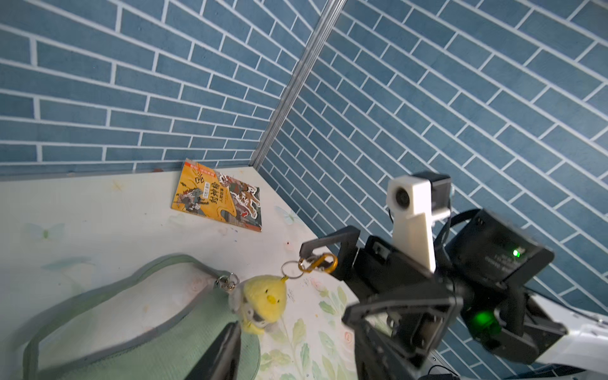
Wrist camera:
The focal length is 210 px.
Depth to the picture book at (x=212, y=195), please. The picture book at (x=212, y=195) is at a depth of 22 in.
